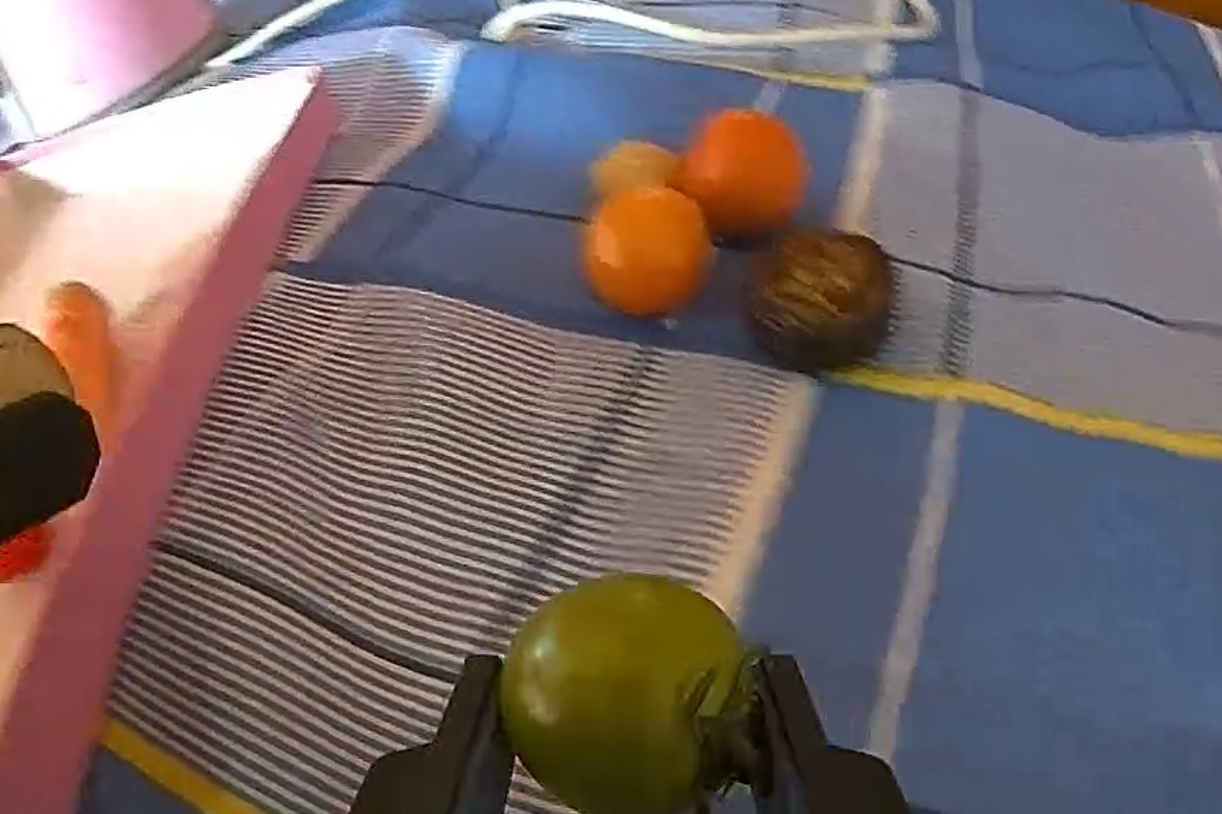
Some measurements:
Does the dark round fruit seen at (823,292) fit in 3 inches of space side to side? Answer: Yes.
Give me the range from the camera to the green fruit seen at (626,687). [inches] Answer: 3.9 inches.
